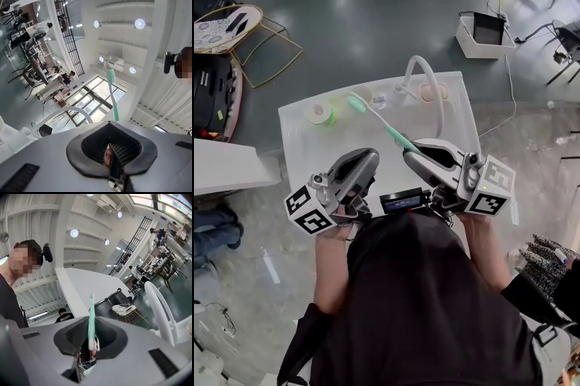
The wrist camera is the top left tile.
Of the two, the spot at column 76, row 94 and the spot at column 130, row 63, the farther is the spot at column 76, row 94.
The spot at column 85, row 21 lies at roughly 4.24 metres from the camera.
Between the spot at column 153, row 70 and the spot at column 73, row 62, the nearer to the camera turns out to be the spot at column 153, row 70.
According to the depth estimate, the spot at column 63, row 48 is 4.69 metres from the camera.
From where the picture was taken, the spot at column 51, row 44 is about 5.01 metres away.
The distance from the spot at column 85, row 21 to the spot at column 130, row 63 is 4.90 metres.
